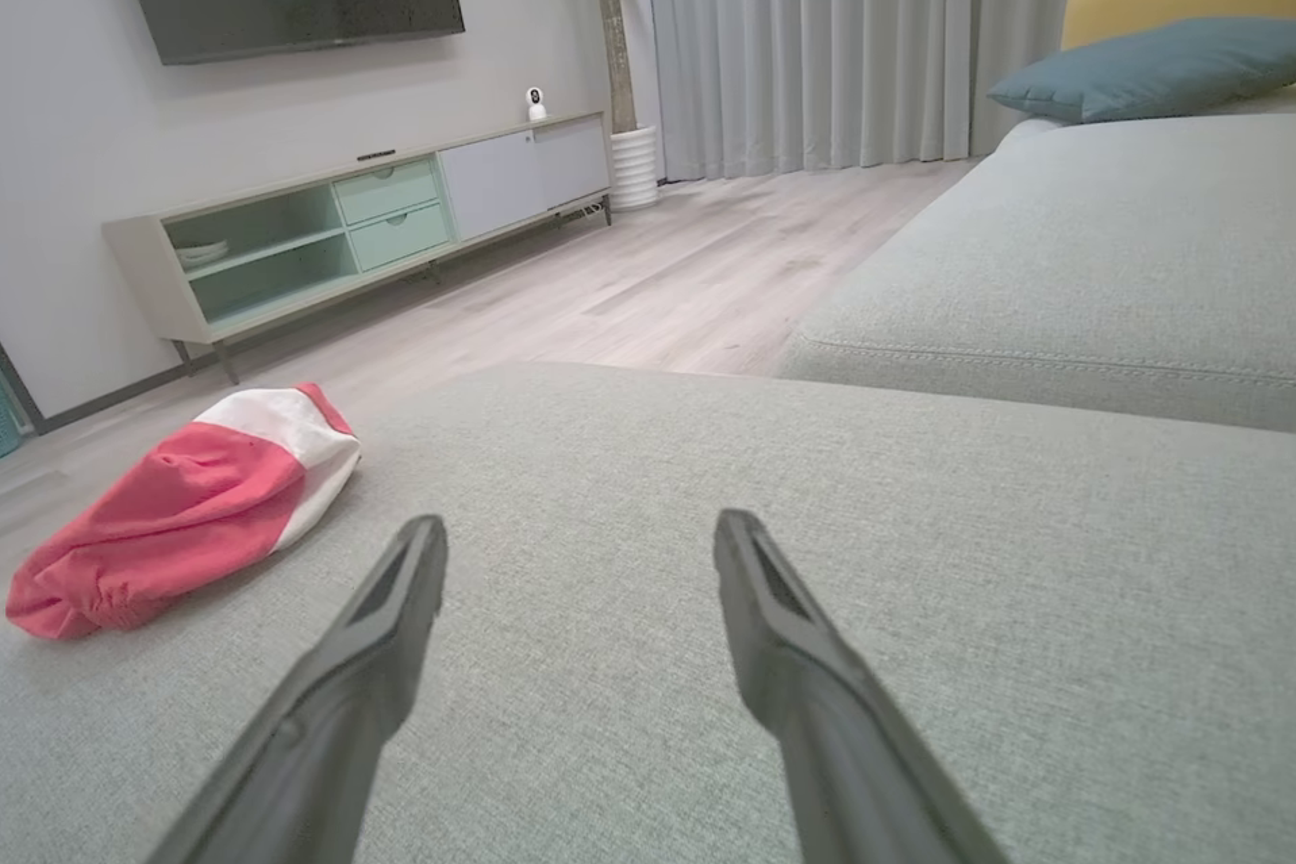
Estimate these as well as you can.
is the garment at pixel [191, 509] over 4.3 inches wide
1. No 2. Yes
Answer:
1
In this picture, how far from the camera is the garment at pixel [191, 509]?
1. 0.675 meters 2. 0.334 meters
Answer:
2
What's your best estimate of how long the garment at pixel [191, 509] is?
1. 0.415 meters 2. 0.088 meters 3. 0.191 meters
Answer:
3
